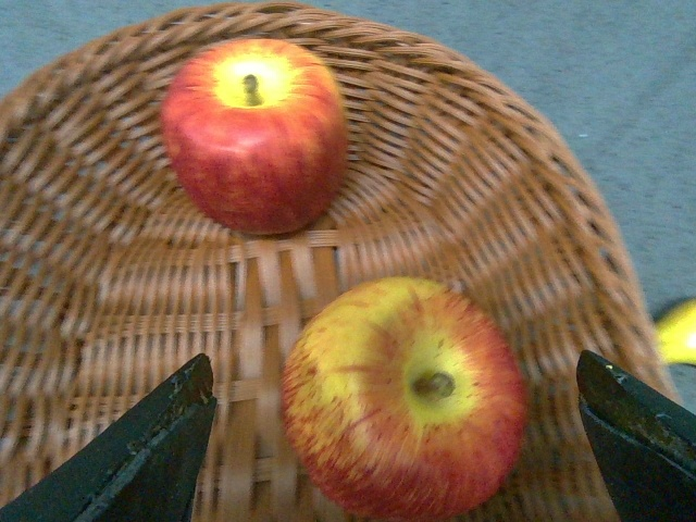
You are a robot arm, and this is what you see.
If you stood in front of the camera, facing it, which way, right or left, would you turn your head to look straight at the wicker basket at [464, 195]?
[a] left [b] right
a

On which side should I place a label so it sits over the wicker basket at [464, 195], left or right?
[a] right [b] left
a

